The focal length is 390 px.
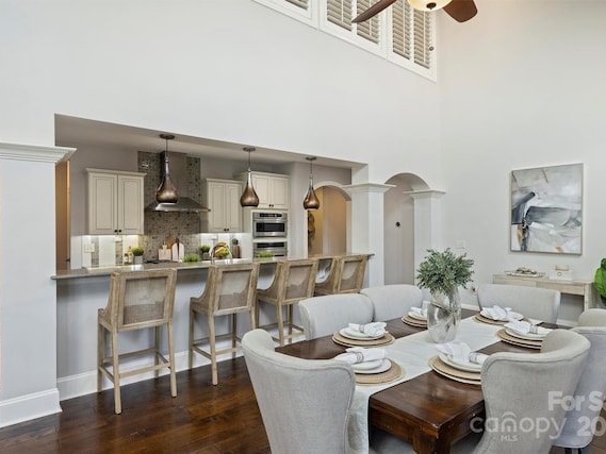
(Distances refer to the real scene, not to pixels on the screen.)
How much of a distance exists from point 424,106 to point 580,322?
4.59 meters

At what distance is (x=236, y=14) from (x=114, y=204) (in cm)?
331

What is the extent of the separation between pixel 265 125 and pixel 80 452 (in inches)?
127

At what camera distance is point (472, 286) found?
20.0 ft

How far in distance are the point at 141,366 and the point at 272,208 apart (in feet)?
12.3

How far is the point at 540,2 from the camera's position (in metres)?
5.15

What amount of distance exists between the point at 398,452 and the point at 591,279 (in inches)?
179

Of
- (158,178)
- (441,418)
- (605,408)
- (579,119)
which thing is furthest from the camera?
(158,178)

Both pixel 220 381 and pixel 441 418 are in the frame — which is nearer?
pixel 441 418

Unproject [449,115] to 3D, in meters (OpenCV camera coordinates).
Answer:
(2.41, -1.83, 6.24)

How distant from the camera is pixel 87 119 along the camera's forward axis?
3.20 meters

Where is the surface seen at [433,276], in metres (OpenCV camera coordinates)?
(0.73, 0.28, 2.12)

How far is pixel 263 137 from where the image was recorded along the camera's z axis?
4.19 m

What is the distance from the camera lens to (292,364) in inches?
52.6

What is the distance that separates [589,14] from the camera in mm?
4749

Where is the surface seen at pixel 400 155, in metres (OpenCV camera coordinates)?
(1.45, -1.05, 5.64)

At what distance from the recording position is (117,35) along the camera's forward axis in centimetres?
333

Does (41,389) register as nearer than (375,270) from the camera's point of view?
Yes

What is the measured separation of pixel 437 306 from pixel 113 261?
213 inches

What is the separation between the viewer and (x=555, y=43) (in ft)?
16.6

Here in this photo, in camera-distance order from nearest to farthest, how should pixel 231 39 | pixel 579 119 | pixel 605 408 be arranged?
1. pixel 605 408
2. pixel 231 39
3. pixel 579 119

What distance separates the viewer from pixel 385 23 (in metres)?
5.46

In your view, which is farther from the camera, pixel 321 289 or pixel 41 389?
pixel 321 289
